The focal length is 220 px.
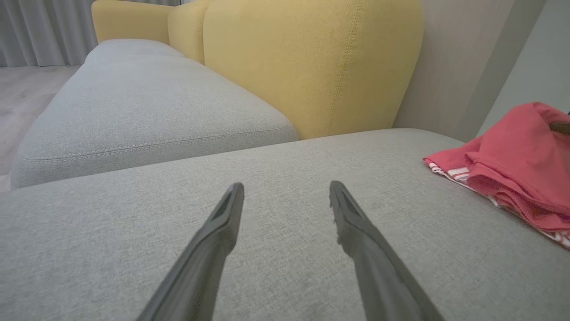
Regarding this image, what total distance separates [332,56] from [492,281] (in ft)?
1.577

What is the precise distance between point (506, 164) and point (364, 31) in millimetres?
370

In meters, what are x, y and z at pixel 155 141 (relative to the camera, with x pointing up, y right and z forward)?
(0.051, -0.235, 0.390)

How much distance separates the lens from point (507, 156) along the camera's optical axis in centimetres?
24.9

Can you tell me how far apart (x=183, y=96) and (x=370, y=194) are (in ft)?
1.596

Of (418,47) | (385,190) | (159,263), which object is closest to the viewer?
(159,263)

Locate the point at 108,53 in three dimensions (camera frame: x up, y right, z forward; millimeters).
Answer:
(600, -909, 1077)

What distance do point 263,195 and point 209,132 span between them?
28.1 centimetres

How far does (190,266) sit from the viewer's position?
6.4cm

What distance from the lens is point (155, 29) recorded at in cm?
206.1

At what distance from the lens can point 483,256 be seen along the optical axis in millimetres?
181

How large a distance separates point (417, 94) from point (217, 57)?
3.040 ft

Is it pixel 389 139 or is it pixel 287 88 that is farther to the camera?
pixel 287 88

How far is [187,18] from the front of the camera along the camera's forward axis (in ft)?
4.547

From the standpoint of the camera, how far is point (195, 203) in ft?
0.652

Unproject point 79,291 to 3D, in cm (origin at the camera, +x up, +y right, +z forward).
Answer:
(-7.3, -12.3, 12.2)

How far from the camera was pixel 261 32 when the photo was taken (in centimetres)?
71.4

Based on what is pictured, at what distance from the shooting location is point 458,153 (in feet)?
1.001

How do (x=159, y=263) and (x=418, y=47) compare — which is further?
(x=418, y=47)

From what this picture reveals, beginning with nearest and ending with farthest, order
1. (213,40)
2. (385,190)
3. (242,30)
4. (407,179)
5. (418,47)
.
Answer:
(385,190)
(407,179)
(418,47)
(242,30)
(213,40)

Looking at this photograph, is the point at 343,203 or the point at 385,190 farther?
the point at 385,190

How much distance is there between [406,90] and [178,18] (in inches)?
71.11

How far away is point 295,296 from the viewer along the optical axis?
134 mm
